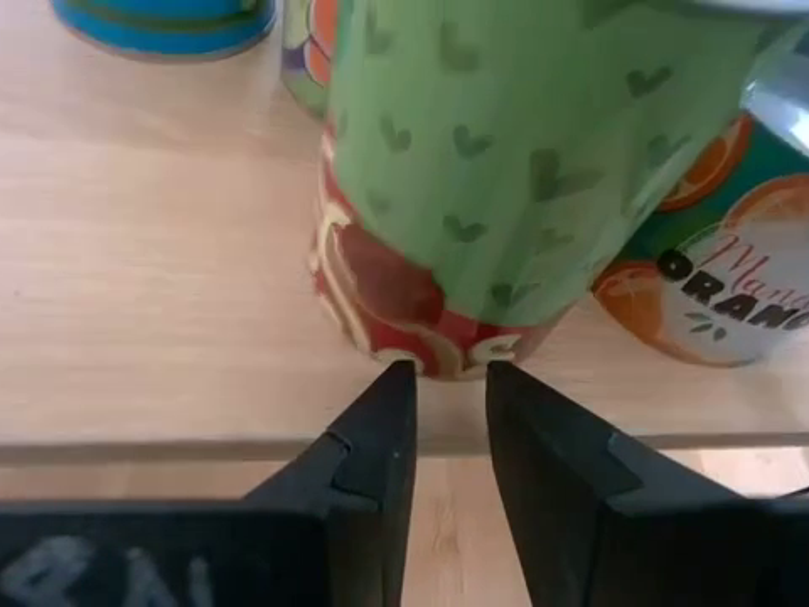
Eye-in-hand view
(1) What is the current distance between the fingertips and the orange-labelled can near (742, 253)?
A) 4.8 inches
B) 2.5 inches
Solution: B) 2.5 inches
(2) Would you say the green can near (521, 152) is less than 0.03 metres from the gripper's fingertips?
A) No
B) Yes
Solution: A) No
